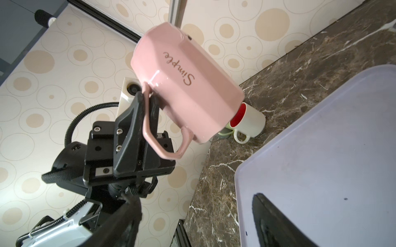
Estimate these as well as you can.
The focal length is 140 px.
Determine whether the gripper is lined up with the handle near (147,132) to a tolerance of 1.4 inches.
Nope.
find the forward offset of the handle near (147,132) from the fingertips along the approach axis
5 centimeters or so.
